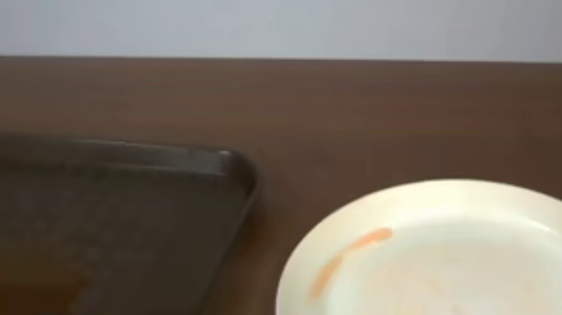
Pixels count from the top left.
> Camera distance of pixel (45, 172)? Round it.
49 cm.
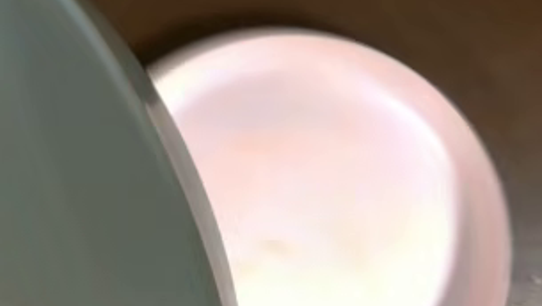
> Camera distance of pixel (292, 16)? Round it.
26 cm.
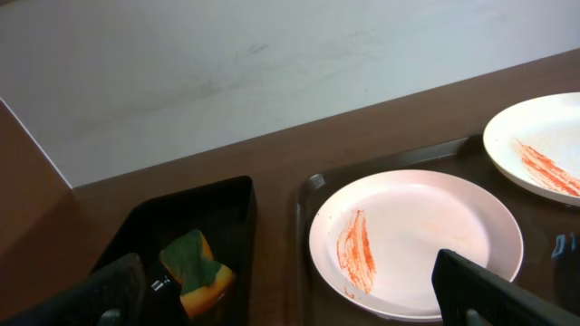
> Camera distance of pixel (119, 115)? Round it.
60 cm.
